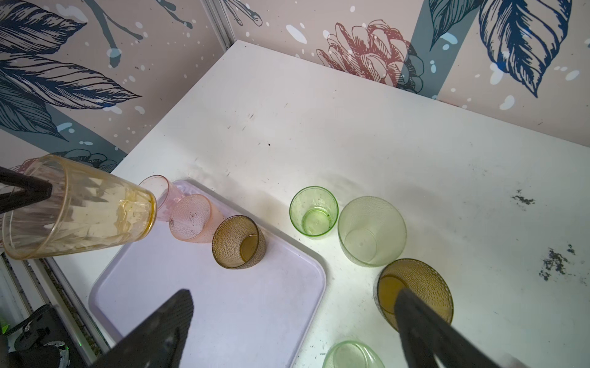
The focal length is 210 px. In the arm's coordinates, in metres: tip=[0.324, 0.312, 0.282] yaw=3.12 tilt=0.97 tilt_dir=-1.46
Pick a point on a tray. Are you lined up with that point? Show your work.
Tray: pixel (257, 304)
Where the gripper would land if lowered vertically: (324, 297)
Error right in the picture ≈ -0.110 m
Error up in the picture ≈ -0.009 m
Picture right, in the arm's axes = (cos(yaw), sin(yaw)) = (cos(3.12), sin(3.12)) = (-1.000, 0.022)
Picture up, in the arm's axes = (-sin(yaw), cos(yaw)) = (-0.022, -1.000)
Move = error right × picture right + error up × picture up = -0.110 × (-1.000, 0.022) + (-0.009) × (-0.022, -1.000) = (0.110, 0.007) m
Goal = tip + move = (0.324, 0.312) + (0.110, 0.007) = (0.434, 0.319) m
Distance to move = √(0.110² + 0.007²) = 0.110 m
Lined up (within 0.02 m)? 0.110 ≥ 0.02, so no
